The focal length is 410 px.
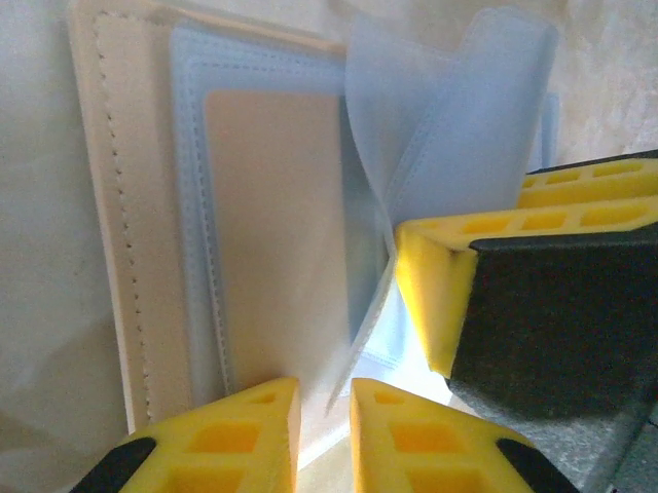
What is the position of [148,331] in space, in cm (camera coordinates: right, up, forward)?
(-3.3, -1.6, 7.7)

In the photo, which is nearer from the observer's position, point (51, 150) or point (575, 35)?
point (51, 150)

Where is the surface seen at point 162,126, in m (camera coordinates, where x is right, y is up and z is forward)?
(-0.029, 0.022, 0.073)

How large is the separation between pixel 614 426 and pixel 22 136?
11.1 centimetres

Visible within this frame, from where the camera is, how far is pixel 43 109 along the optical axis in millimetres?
64

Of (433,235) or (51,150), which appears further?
(433,235)

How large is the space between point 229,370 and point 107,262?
34 millimetres

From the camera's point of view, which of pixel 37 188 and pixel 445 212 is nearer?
pixel 37 188

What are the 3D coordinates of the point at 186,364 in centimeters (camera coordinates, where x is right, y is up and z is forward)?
(-2.7, -2.3, 8.2)

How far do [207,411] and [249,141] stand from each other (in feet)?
0.174

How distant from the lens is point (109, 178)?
70 mm

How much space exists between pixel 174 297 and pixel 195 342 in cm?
1.1

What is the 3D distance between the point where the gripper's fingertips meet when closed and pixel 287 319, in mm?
20

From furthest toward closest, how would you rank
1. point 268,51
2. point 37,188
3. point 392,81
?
point 392,81
point 268,51
point 37,188

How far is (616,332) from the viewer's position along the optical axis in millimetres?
65

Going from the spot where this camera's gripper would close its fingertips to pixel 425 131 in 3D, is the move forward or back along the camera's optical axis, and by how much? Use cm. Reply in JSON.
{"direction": "forward", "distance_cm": 1.7}

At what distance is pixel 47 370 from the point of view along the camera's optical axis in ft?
0.225

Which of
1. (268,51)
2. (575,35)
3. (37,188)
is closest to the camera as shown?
(37,188)

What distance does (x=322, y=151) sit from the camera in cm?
9.6

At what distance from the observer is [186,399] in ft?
0.271

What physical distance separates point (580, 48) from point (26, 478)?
0.821 ft

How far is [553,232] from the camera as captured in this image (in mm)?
74

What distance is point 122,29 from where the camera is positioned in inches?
2.69

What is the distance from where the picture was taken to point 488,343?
0.081 meters

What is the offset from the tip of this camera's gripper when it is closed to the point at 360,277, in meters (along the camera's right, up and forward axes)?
(0.009, 0.027, 0.016)

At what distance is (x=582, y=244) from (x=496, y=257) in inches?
0.55

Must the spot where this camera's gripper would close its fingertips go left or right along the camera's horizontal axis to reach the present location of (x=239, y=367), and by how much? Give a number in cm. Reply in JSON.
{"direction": "left", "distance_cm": 1.9}
